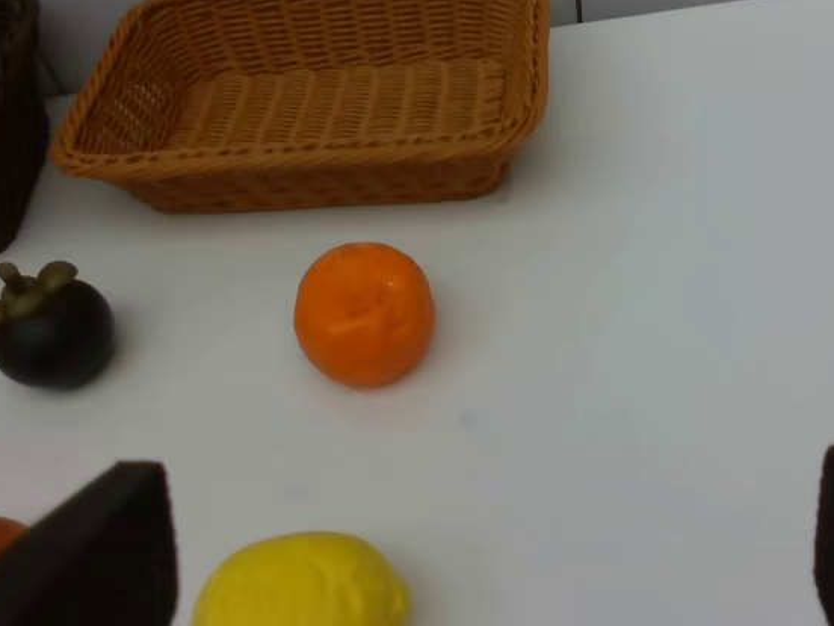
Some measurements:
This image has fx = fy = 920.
Question: Reading the photo row by row from the bottom, which of the orange at (x=363, y=309) or the lemon would you reach first?
Answer: the lemon

Question: Printing this photo line by line beginning at the top, would the orange at (x=363, y=309) start printing later than the lemon?
Answer: no

